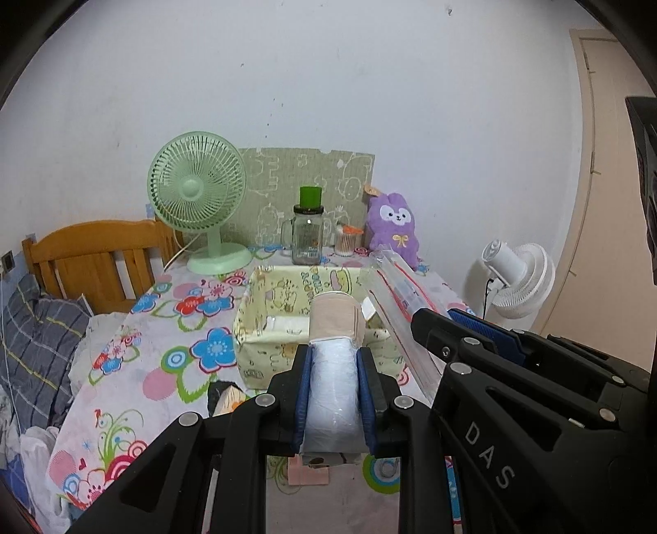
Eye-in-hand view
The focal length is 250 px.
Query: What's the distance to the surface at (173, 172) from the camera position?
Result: Approximately 14.9in.
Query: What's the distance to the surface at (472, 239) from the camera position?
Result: Approximately 31.9in.
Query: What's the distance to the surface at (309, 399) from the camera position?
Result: Approximately 3.7in.
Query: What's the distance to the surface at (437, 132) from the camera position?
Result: Approximately 24.1in.
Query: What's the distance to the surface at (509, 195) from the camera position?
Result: Approximately 29.2in.
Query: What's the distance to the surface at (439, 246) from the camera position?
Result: Approximately 31.7in.
